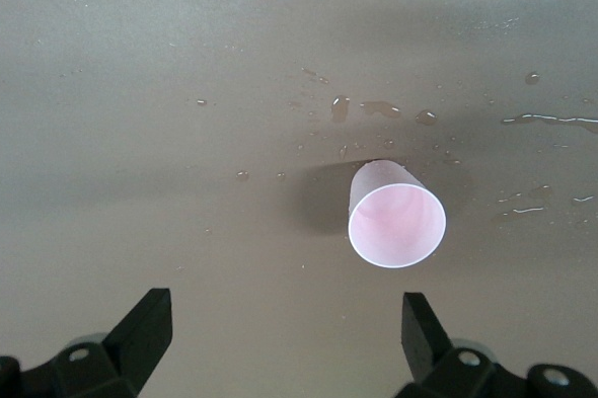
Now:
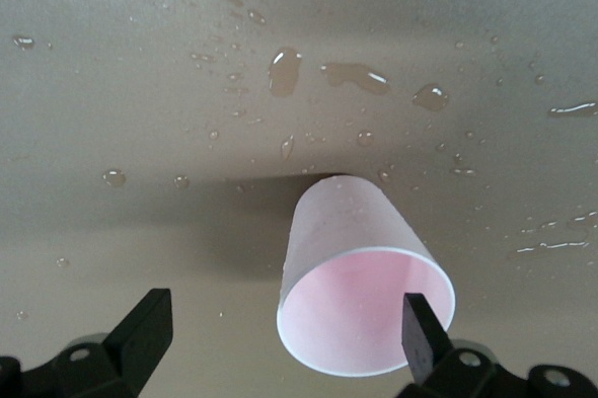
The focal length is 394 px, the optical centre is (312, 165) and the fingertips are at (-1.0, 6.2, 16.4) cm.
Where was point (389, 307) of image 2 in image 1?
[411, 235]
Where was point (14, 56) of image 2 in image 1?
[196, 110]
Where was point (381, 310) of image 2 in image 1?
[407, 237]
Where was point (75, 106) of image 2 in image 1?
[224, 135]
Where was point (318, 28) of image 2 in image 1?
[358, 84]
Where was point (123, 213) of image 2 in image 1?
[246, 197]
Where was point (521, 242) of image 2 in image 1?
[499, 209]
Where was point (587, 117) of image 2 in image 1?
[527, 123]
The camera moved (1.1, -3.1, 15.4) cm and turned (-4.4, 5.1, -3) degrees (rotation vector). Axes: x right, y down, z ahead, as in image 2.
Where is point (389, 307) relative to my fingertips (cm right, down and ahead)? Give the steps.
Match in image 1: (411, 235)
Lens distortion: small
With the camera's turn undone = (411, 235) rotated by (4.4, -5.1, 3) degrees = (371, 207)
Disparity in y = 207 - 307 = -100 px
Pixels from centre = 207 - 165 = 42 px
Depth = (focal length × move down - pixels from centre × move ahead) / disparity = (394 × (-3.1) - 42 × 15.4) / (-100) = (-1221.4 - 646.8) / (-100) = -1868.2 / (-100) = 18.7 cm
Right of the camera = (x - centre x) × depth / focal length = (389 - 312) × 18.7 / 394 = 3.7 cm
Down from the camera = (y - centre y) × depth / focal length = (307 - 165) × 18.7 / 394 = 6.7 cm
Offset = (right, down, depth) - fingertips = (3.7, 6.7, 18.7) - (-1.0, 6.2, 16.4) = (4.7, 0.5, 2.3) cm
If I closed now, would that point be between the fingertips? no
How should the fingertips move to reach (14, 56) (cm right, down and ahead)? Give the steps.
Match in image 1: (196, 110)
Lens distortion: small
With the camera's turn undone = (196, 110) rotated by (4.4, -5.1, 3) degrees = (159, 69)
Disparity in x = 159 - 14 = 145 px
Pixels from centre = 159 - 312 = -153 px
Depth = (focal length × move right - pixels from centre × move ahead) / disparity = (394 × 1.1 - (-153) × 15.4) / 145 = (433.4 - (-2356.2)) / 145 = 2789.6 / 145 = 19.2 cm
Right of the camera ≈ -14.7 cm
Down from the camera ≈ -5.4 cm
Offset = (right, down, depth) - fingertips = (-14.7, -5.4, 19.2) - (-1.0, 6.2, 16.4) = (-13.7, -11.6, 2.8) cm
If I closed now, would that point be between the fingertips? no
